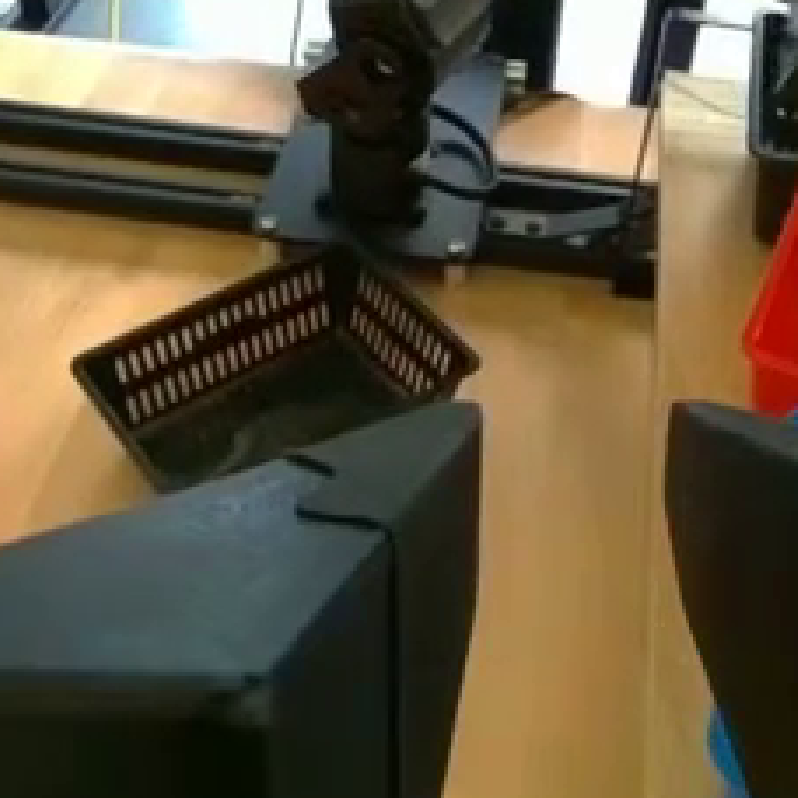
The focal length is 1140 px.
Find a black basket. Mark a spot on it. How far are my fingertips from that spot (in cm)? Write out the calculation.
Where the fingertips would meet: pixel (581, 451), depth: about 11.0 cm
Black basket: pixel (313, 351), depth: about 61.7 cm
Ahead = object depth - fingertip depth = 61.7 - 11.0 = 50.7 cm
Right of the fingertips: about -9.9 cm
Down from the fingertips: about 3.4 cm
Straight-line distance = sqrt(ahead^2 + right^2 + down^2) = sqrt(50.7^2 + (-9.9)^2 + 3.4^2) = 51.8 cm
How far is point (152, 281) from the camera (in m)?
0.658
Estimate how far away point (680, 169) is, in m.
0.517
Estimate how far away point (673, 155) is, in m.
0.524
